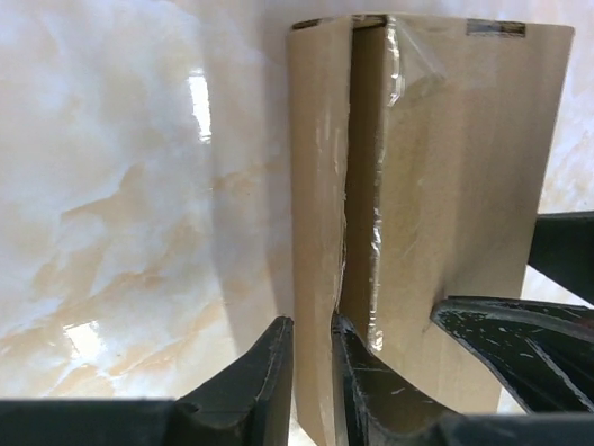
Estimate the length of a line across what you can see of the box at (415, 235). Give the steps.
Physical size ~ 10.3 cm
Endpoints: (294, 238), (531, 233)
Size in pixels = sqrt((531 - 294)**2 + (238 - 233)**2) = 237 px
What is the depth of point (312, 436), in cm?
21.5
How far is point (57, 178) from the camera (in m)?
0.128
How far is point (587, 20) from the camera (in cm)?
24.7
